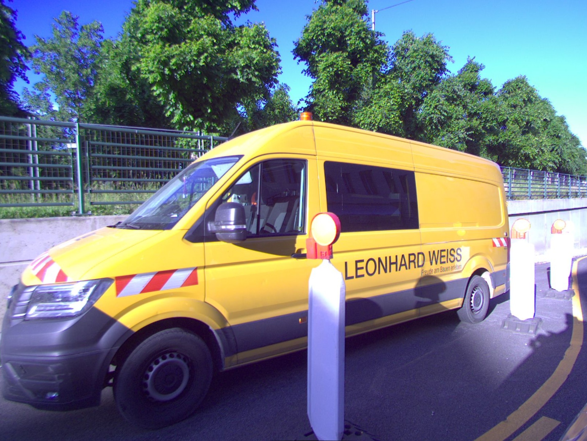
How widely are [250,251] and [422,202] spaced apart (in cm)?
251

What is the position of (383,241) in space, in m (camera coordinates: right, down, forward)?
(1.00, 0.23, 4.03)

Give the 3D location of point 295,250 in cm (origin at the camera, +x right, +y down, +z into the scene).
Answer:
(2, 26, 330)

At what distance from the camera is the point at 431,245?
4.58 metres

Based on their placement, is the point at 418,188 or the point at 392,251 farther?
the point at 418,188

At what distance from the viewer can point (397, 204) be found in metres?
4.33

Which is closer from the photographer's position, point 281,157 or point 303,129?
point 281,157

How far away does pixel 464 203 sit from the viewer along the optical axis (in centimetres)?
512

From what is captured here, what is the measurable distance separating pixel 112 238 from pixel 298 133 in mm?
1852

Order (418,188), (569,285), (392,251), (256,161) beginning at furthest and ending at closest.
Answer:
(569,285) → (418,188) → (392,251) → (256,161)

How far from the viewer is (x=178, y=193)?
319 cm

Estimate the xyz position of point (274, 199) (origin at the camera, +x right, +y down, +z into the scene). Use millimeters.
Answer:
(-215, -239, 4358)

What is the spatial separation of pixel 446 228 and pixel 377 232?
1347 millimetres

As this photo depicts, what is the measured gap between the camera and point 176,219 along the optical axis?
287 cm

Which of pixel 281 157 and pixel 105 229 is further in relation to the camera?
pixel 105 229

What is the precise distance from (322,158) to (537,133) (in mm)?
33010

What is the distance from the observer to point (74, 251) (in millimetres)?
2775

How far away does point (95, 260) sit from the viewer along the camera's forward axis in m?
2.59

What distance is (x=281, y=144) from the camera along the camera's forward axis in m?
3.41

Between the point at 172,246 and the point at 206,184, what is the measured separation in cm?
58

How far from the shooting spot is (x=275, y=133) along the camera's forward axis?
3410 mm

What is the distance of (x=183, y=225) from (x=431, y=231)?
3.13 m

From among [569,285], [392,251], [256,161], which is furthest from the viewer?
[569,285]
